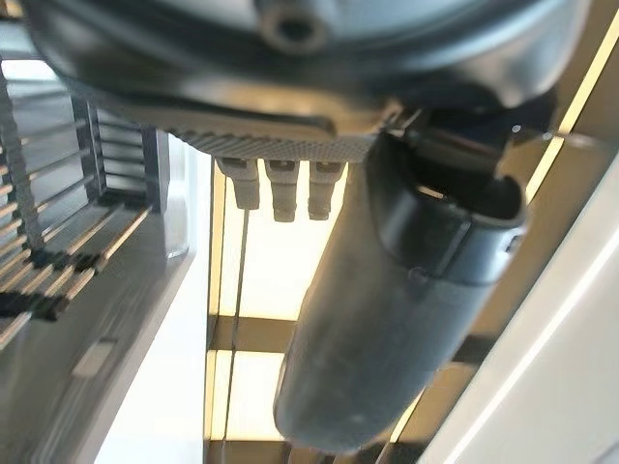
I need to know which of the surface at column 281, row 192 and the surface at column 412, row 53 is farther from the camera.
surface at column 281, row 192
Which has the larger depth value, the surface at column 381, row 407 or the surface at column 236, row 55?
surface at column 381, row 407
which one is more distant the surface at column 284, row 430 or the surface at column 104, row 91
surface at column 284, row 430
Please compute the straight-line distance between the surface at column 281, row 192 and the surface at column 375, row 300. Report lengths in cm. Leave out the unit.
9.2
